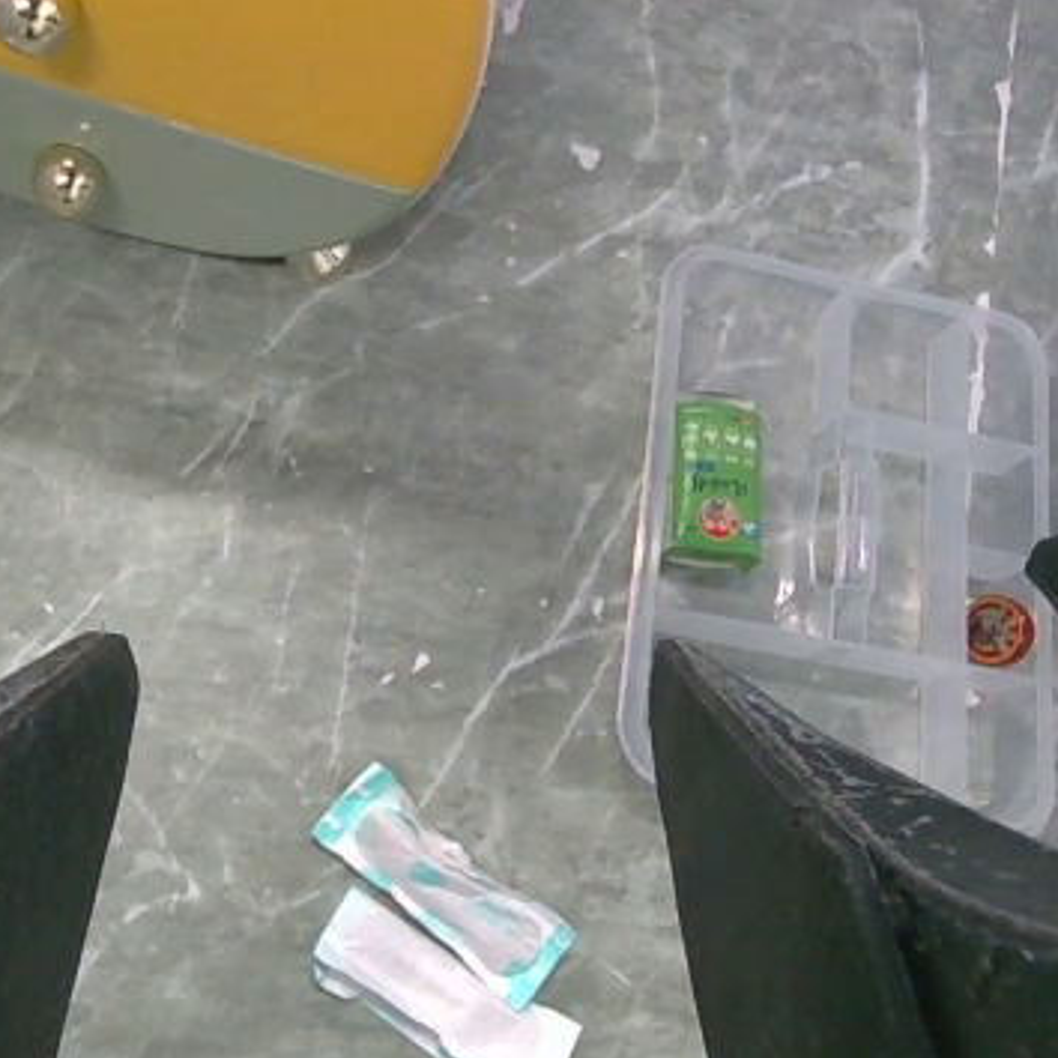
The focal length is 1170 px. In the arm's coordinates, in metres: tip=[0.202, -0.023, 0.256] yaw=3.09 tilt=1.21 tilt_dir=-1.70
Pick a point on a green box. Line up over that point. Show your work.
Green box: at (715, 521)
Where the gripper would land: (304, 829)
Gap right in the picture ≈ 0.139 m
Gap up in the picture ≈ 0.106 m
Picture right, in the arm's axes = (cos(yaw), sin(yaw)) = (cos(3.09), sin(3.09)) = (-0.999, 0.052)
Picture up, in the arm's axes = (-sin(yaw), cos(yaw)) = (-0.052, -0.999)
Move = gap right × picture right + gap up × picture up = 0.139 × (-0.999, 0.052) + 0.106 × (-0.052, -0.999) = (-0.144, -0.099) m
Target = tip + move = (0.202, -0.023) + (-0.144, -0.099) = (0.058, -0.122) m
Distance to move = √((-0.144)² + (-0.099)²) = 0.175 m
Lined up before the move (within 0.02 m)? 0.175 ≥ 0.02, so no
